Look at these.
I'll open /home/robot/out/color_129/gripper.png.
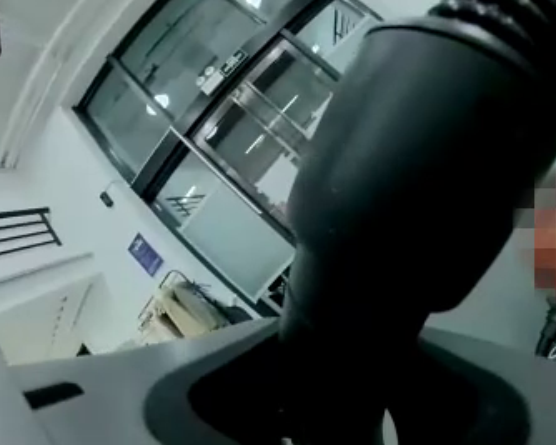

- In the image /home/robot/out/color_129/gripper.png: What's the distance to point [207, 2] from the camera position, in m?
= 2.73
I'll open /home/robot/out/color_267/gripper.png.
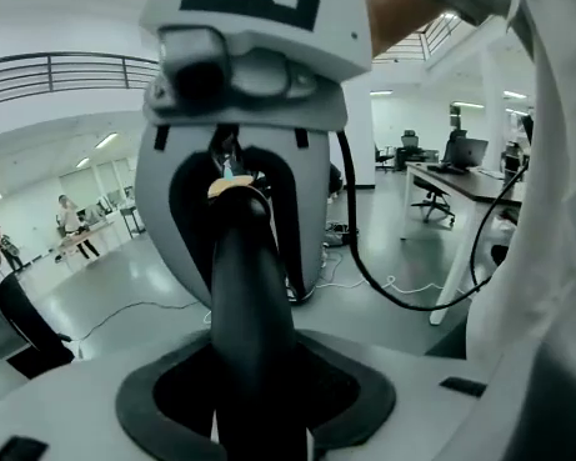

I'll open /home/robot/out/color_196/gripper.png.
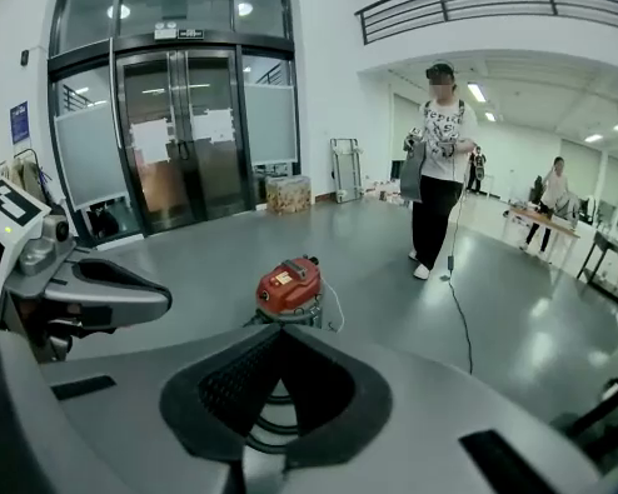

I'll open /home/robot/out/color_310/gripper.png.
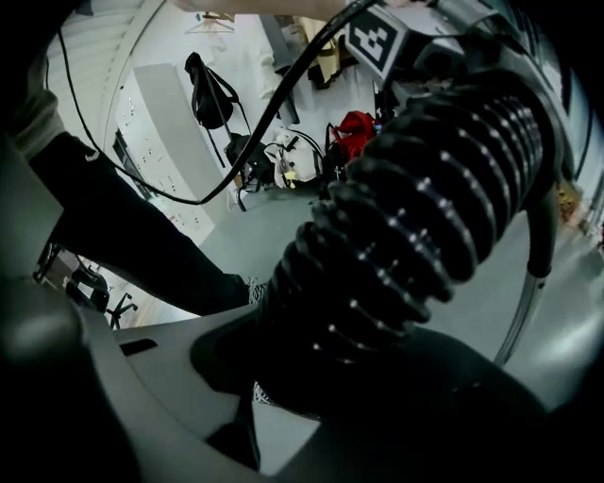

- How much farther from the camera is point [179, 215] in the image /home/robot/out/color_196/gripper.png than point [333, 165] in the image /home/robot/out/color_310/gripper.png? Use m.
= 1.57
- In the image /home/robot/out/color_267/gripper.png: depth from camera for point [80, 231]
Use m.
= 2.05
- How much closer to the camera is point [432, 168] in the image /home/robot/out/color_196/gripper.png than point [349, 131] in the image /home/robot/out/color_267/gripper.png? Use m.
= 2.33
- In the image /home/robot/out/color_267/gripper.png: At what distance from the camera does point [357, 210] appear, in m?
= 2.76
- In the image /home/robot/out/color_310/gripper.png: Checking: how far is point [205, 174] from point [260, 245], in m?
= 1.09
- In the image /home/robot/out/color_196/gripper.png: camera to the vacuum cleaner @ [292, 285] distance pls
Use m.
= 0.75
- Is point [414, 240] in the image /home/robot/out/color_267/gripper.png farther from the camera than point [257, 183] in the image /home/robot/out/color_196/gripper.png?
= No
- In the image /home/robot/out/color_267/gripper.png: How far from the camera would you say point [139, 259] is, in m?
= 1.98
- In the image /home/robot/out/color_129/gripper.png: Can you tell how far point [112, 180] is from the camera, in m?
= 2.90
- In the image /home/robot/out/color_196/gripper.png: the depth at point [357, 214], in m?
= 2.74
